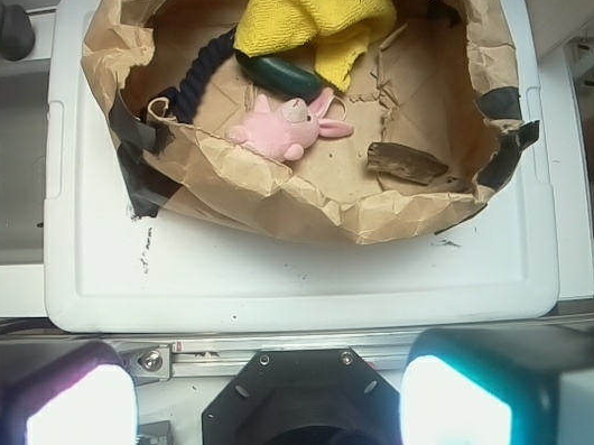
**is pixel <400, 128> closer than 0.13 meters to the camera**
No

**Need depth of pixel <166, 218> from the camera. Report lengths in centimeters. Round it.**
Roughly 29 centimeters

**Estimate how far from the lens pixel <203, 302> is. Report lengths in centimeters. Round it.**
Roughly 29 centimeters

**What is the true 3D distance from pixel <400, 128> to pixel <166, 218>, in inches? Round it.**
Roughly 8 inches

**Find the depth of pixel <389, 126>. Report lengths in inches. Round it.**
Roughly 12 inches

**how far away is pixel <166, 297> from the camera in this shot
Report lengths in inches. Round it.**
Roughly 11 inches

